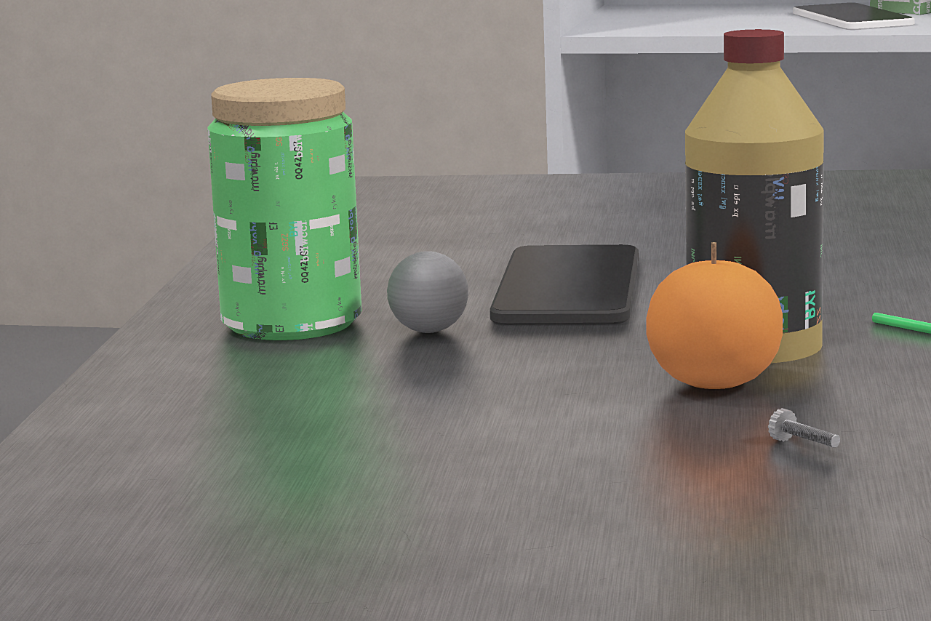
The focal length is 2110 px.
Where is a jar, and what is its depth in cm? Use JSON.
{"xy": [284, 208], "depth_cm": 111.7}
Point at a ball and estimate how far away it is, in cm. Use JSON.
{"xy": [428, 291], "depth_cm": 112.0}
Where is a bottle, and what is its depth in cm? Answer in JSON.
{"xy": [761, 183], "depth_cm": 104.1}
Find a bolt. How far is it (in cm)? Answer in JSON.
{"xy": [790, 427], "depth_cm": 93.8}
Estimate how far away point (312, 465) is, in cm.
93.7
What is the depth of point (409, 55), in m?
4.476
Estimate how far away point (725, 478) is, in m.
0.901
